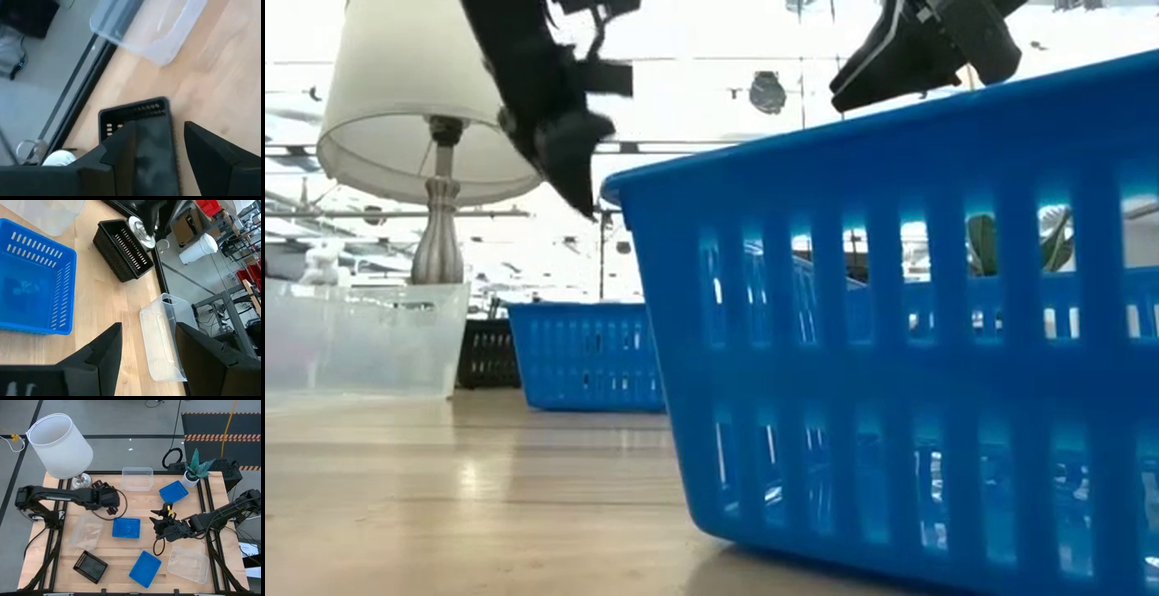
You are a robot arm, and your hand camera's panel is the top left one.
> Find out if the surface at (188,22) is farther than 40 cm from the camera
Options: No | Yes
No
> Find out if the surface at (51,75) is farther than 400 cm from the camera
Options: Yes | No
No
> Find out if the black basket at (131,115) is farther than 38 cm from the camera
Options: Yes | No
No
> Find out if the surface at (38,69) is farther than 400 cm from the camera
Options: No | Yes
No
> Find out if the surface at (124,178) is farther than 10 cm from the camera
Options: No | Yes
No
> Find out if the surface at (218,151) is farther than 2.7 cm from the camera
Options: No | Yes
Yes
